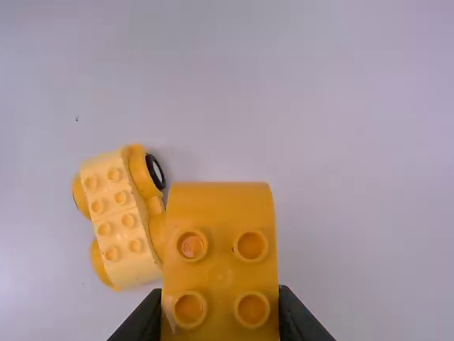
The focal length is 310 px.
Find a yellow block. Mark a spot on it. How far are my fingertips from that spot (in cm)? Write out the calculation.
Where the fingertips would meet: pixel (219, 304), depth: about 9.5 cm
Yellow block: pixel (220, 292), depth: about 8.0 cm
Forward = object depth - fingertip depth = 8.0 - 9.5 = -1.5 cm
Right of the fingertips: about 0.0 cm
Down from the fingertips: about -0.9 cm
Distance = sqrt(forward^2 + right^2 + down^2) = sqrt((-1.5)^2 + 0.0^2 + (-0.9)^2) = 1.7 cm
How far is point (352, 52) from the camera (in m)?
0.23
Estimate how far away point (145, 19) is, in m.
0.25
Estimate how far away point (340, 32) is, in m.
0.23
